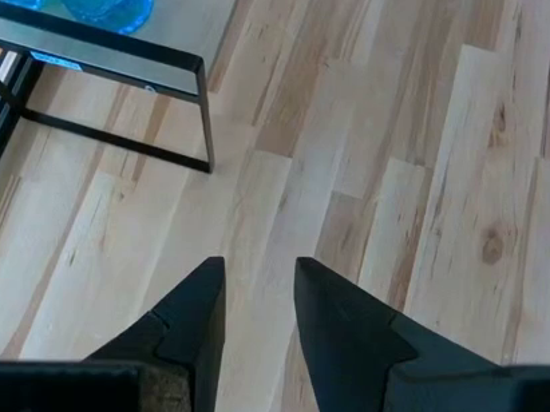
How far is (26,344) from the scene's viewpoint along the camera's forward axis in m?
0.361

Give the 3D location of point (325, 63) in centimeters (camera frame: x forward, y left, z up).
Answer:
(45.1, -5.1, 14.6)

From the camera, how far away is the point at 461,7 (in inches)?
18.85

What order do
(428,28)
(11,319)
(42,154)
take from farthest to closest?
(428,28), (42,154), (11,319)

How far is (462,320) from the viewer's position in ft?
1.313

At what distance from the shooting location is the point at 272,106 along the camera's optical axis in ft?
1.426

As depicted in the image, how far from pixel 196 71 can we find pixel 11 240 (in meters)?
0.268

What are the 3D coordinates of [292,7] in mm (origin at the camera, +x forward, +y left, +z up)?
(464, -17, 212)

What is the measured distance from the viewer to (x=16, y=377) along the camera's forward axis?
33 millimetres

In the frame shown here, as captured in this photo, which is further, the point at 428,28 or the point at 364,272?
the point at 428,28

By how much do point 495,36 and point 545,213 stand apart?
0.620 ft

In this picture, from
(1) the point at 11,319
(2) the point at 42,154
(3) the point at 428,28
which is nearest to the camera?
(1) the point at 11,319

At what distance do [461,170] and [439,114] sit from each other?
6.0cm

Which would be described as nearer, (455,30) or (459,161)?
(459,161)

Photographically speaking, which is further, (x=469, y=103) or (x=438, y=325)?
(x=469, y=103)

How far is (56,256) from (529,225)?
438 millimetres

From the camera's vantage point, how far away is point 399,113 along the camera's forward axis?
444 mm

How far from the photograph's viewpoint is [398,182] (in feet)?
1.398

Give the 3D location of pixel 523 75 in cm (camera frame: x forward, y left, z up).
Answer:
(46.4, -24.9, 13.2)

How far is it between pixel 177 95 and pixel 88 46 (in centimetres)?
6.1

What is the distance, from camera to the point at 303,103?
43.8cm

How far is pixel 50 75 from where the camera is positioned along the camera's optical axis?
42.2 cm

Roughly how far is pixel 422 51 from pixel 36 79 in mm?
398
